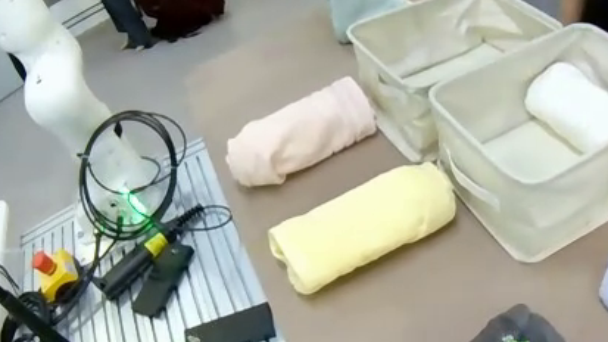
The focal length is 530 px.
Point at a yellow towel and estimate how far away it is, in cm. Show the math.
Pixel: (407, 204)
Opposite edges: (285, 263), (449, 181)
Span in the image = √((449 − 285)² + (263 − 181)²) = 183 px
Actual span ≈ 22.1 cm
Depth = focal length × actual span / span in the image = 530 × 22.1 / 183 = 64.0 cm
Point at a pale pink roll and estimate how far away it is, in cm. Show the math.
Pixel: (318, 126)
Opposite edges: (230, 170), (367, 101)
Span in the image = √((367 − 230)² + (170 − 101)²) = 153 px
Actual span ≈ 23.0 cm
Depth = focal length × actual span / span in the image = 530 × 23.0 / 153 = 79.7 cm
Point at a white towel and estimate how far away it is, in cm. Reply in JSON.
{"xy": [580, 111], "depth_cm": 67.7}
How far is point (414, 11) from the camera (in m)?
0.850
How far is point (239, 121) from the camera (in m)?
0.945
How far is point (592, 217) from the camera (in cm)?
59.9
